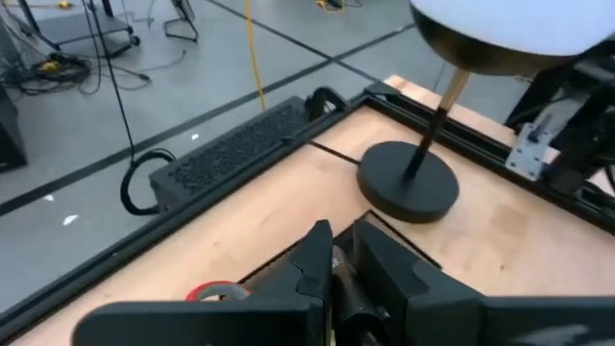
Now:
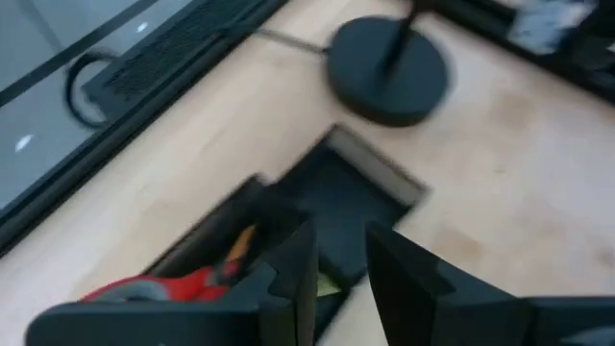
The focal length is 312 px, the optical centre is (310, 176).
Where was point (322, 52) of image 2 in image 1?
[355, 163]
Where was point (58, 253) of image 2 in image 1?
[144, 283]
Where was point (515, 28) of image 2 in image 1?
[508, 160]
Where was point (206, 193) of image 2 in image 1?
[262, 254]
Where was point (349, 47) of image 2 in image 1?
[378, 161]
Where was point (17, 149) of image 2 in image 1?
[64, 223]
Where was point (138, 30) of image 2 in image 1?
[193, 138]
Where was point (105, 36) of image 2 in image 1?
[163, 140]
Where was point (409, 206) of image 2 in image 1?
hidden
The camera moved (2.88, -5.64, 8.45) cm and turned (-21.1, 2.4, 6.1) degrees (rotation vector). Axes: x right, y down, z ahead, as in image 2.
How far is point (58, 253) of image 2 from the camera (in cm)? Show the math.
In image 1: (144, 283)
Lens distortion: small
Without the rotation = (144, 283) rotated by (21.1, -2.4, -6.1) degrees = (144, 182)
Shift in x = 144 - 58 = 86 px
Pixels from centre = 144 - 310 = -166 px
Depth = (focal length * move right - pixels from centre * move ahead) / shift = (312 * 2.88 - (-166) * 8.45) / 86 = (898.56 - (-1402.7)) / 86 = 2301.26 / 86 = 26.8 cm
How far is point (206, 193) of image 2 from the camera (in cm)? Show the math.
In image 1: (262, 254)
Lens distortion: small
Without the rotation = (262, 254) rotated by (21.1, -2.4, -6.1) degrees = (252, 143)
Shift in y = 143 - 193 = -50 px
Pixels from centre = 143 - 176 = -33 px
Depth = (focal length * move down - pixels from centre * move ahead) / shift = (312 * (-5.64) - (-33) * 8.45) / (-50) = (-1759.68 - (-278.85)) / (-50) = -1480.83 / (-50) = 29.6 cm
